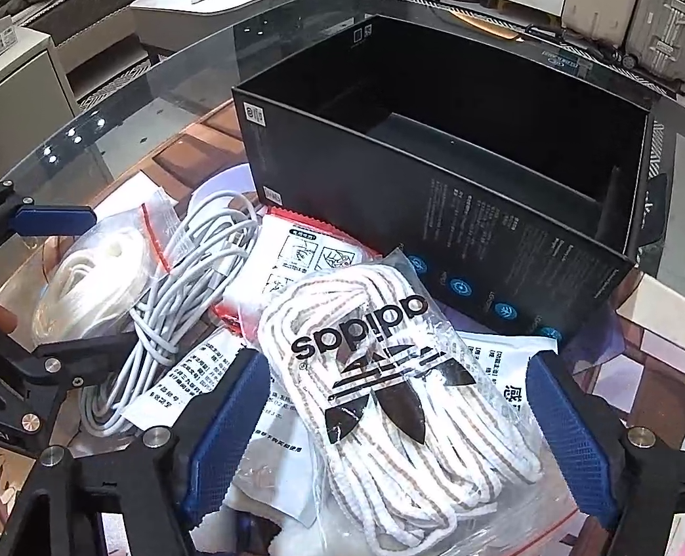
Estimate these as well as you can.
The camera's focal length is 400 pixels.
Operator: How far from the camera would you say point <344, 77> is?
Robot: 21.9 centimeters
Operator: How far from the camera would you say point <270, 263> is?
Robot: 16.8 centimeters
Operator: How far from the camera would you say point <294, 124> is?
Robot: 15.4 centimeters
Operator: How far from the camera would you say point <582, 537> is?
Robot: 11.4 centimeters
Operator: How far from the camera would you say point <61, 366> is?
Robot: 12.5 centimeters
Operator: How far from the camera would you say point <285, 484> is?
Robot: 11.4 centimeters
